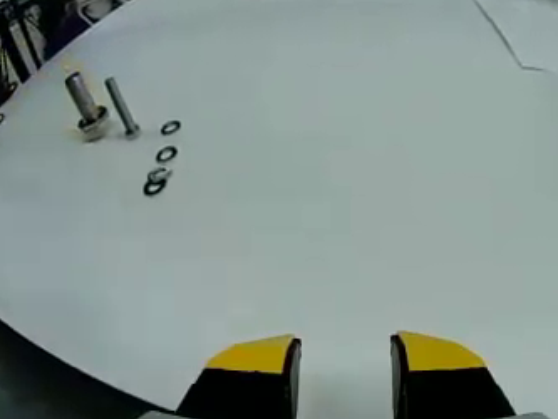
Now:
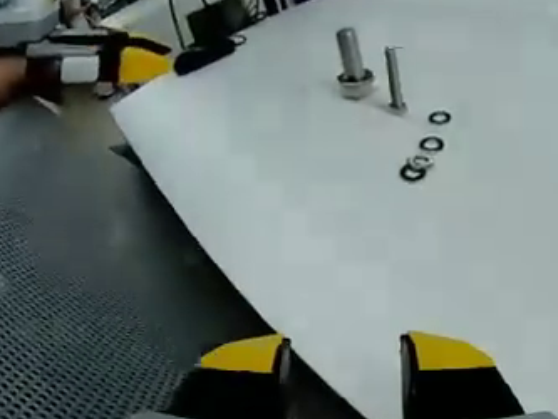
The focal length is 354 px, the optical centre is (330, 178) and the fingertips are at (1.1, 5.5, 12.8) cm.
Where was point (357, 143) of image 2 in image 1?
[103, 179]
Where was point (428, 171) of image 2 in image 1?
[167, 180]
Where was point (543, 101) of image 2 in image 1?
[269, 77]
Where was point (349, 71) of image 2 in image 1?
[85, 114]
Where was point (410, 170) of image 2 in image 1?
[152, 184]
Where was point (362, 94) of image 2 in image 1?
[102, 132]
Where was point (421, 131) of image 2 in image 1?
[156, 146]
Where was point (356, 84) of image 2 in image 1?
[94, 125]
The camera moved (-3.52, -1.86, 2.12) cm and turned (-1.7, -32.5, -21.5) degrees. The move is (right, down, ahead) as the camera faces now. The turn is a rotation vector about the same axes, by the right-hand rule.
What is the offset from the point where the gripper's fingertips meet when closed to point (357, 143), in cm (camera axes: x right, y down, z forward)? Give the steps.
Match in image 1: (103, 179)
Lens distortion: too large to triangulate
Depth ≈ 28.1 cm
Right of the camera = (x − centre x) × depth ÷ focal length = (357 − 330) × 28.1 ÷ 354 = 2.1 cm
Down from the camera = (y − centre y) × depth ÷ focal length = (143 − 178) × 28.1 ÷ 354 = -2.8 cm
Offset = (right, down, depth) − fingertips = (2.1, -2.8, 28.1) − (1.1, 5.5, 12.8) = (1.0, -8.3, 15.3) cm
Would closing now pinch that exact spot? no
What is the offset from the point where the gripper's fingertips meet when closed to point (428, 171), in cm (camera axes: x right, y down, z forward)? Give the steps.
Match in image 1: (167, 180)
Lens distortion: too large to triangulate
Depth ≈ 23.9 cm
Right of the camera ≈ 6.8 cm
Down from the camera ≈ -0.5 cm
Offset = (right, down, depth) − fingertips = (6.8, -0.5, 23.9) − (1.1, 5.5, 12.8) = (5.7, -6.0, 11.1) cm
Would closing now pinch that exact spot? no
